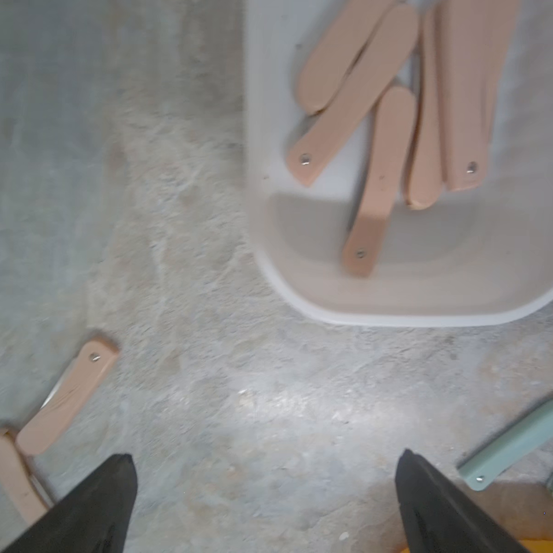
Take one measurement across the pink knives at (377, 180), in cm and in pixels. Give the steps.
Real size ≈ 2.1 cm
Edges: (365, 178), (400, 186)
Size in the image = √((400 − 365)² + (186 − 178)²) = 36 px
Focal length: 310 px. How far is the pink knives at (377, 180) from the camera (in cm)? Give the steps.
Depth = focal length × real size / size in the image = 310 × 2.1 / 36 = 18.1 cm
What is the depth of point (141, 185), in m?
0.186
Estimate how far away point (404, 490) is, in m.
0.088
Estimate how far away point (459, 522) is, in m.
0.064
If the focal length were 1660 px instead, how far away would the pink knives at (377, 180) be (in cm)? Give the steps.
Depth = focal length × real size / size in the image = 1660 × 2.1 / 36 = 96.8 cm
